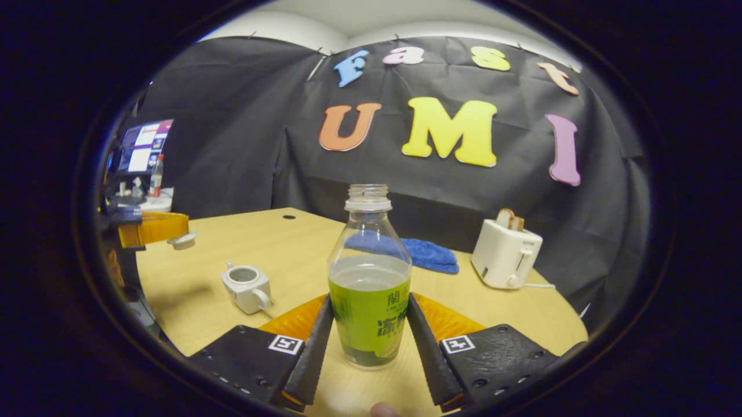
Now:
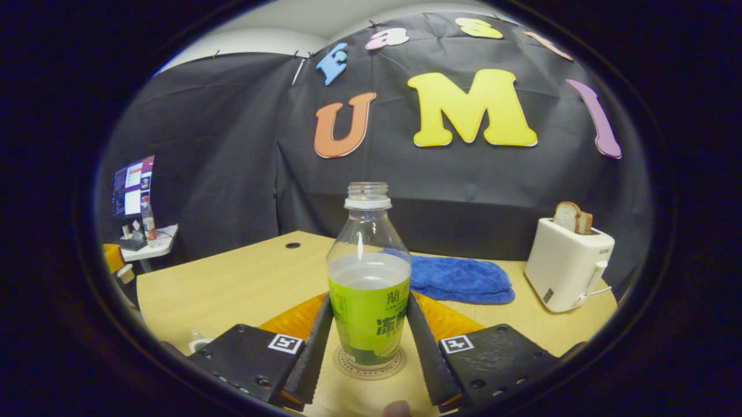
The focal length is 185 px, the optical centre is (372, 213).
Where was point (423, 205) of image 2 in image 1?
[398, 198]
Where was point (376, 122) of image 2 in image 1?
[376, 129]
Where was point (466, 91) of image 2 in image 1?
[451, 117]
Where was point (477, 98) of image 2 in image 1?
[458, 124]
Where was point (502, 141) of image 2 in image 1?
[468, 160]
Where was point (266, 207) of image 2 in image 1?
[261, 184]
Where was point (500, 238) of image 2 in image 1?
[454, 231]
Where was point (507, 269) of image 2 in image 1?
[458, 255]
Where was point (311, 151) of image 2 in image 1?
[316, 142]
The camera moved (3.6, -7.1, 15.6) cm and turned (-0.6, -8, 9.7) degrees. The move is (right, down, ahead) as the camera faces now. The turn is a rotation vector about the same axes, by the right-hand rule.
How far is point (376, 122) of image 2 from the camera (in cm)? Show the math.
Same point in image 1: (376, 129)
Lens distortion: too large to triangulate
Depth ≈ 60.0 cm
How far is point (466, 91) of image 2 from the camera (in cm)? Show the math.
Same point in image 1: (451, 117)
Lens distortion: too large to triangulate
Depth ≈ 39.8 cm
